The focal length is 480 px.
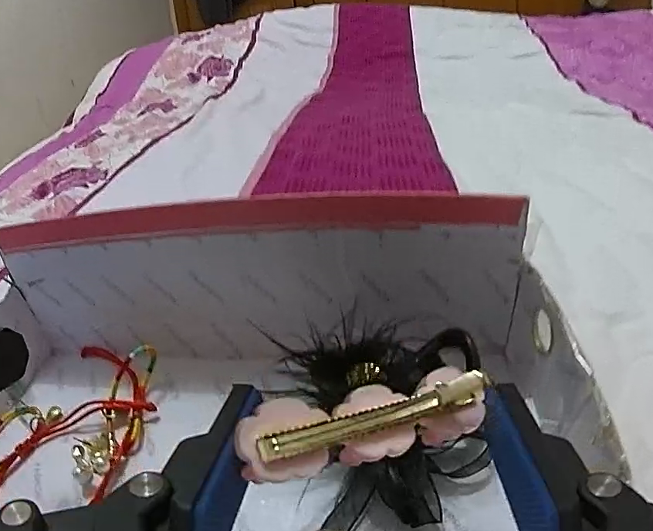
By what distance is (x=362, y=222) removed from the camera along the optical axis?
0.591 ft

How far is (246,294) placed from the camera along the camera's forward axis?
0.212 m

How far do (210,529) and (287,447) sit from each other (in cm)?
2.8

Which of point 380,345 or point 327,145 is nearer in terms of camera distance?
point 380,345

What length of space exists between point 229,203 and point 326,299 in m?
0.058

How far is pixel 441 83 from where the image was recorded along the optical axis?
725mm

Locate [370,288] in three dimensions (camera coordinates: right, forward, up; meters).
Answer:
(0.019, 0.198, -0.010)

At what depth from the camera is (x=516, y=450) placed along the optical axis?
0.083 metres

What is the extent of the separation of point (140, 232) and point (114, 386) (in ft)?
0.269

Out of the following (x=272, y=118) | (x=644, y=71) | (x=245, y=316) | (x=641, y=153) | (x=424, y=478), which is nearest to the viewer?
(x=424, y=478)

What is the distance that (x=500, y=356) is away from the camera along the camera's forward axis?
0.205 meters

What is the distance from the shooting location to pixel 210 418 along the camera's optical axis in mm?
200

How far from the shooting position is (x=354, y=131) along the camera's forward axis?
1.716ft

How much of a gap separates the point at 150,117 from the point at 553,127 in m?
0.656

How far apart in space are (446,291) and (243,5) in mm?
3121

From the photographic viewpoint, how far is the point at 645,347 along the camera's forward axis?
18.4cm

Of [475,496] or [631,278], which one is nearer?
[475,496]

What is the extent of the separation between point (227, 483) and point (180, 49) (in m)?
1.219

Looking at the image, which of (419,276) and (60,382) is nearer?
(419,276)

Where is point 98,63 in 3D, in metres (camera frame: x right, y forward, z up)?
(-1.247, 2.175, 1.074)

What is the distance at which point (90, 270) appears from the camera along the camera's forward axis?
21.7cm

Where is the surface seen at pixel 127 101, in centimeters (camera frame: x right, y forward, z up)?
(-44.8, 94.7, 36.2)

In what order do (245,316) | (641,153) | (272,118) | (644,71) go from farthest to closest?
(644,71), (272,118), (641,153), (245,316)
